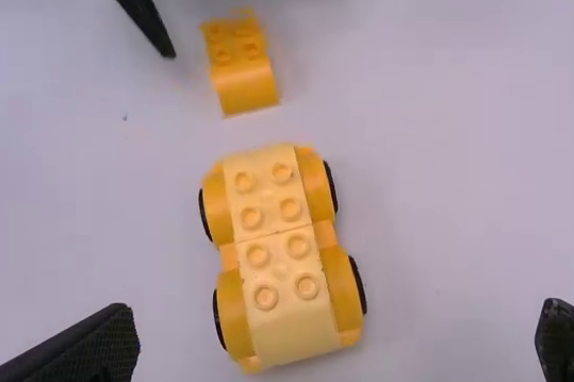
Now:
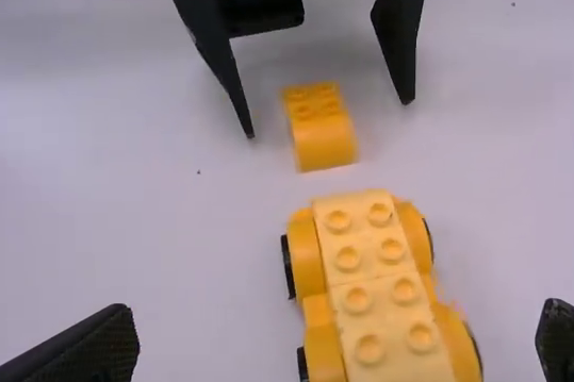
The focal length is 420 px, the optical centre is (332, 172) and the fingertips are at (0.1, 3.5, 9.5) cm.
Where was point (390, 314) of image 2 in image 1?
[284, 266]
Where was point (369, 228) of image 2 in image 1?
[271, 186]
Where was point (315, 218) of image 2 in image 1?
[224, 178]
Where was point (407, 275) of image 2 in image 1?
[301, 231]
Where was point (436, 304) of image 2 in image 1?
[327, 250]
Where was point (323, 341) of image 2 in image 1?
[231, 285]
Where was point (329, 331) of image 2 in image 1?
[237, 277]
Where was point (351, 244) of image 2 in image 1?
[253, 205]
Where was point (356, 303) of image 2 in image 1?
[255, 258]
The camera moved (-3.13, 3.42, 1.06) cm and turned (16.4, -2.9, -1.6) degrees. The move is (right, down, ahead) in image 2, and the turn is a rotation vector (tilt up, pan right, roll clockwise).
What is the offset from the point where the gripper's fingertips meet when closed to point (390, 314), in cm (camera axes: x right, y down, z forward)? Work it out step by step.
In image 1: (284, 266)
Lens distortion: small
Without the rotation = (284, 266) rotated by (-16.4, 2.9, 1.6) degrees = (297, 403)
Parallax in x = 297 − 390 = -93 px
Pixels from centre = 297 − 332 = -35 px
Depth = (focal length × move right − pixels from centre × move ahead) / parallax = (420 × (-3.13) − (-35) × 1.06) / (-93) = (-1314.6 − (-37.1)) / (-93) = -1277.5 / (-93) = 13.7 cm
Right of the camera = (x − centre x) × depth / focal length = (390 − 332) × 13.7 / 420 = 1.9 cm
Down from the camera = (y − centre y) × depth / focal length = (314 − 172) × 13.7 / 420 = 4.6 cm
Offset = (right, down, depth) − fingertips = (1.9, 4.6, 13.7) − (0.1, 3.5, 9.5) = (1.8, 1.1, 4.2) cm
Is that point where the fingertips would close? no
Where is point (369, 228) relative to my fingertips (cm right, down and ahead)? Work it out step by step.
In image 1: (271, 186)
Lens distortion: small
Without the rotation = (271, 186) rotated by (-16.4, 2.9, 1.6) degrees = (288, 309)
Parallax in x = 288 − 369 = -81 px
Pixels from centre = 288 − 332 = -44 px
Depth = (focal length × move right − pixels from centre × move ahead) / parallax = (420 × (-3.13) − (-44) × 1.06) / (-81) = (-1314.6 − (-46.64)) / (-81) = -1267.96 / (-81) = 15.7 cm
Right of the camera = (x − centre x) × depth / focal length = (369 − 332) × 15.7 / 420 = 1.4 cm
Down from the camera = (y − centre y) × depth / focal length = (228 − 172) × 15.7 / 420 = 2.1 cm
Offset = (right, down, depth) − fingertips = (1.4, 2.1, 15.7) − (0.1, 3.5, 9.5) = (1.3, -1.4, 6.2) cm
Is that point where the fingertips would close? no
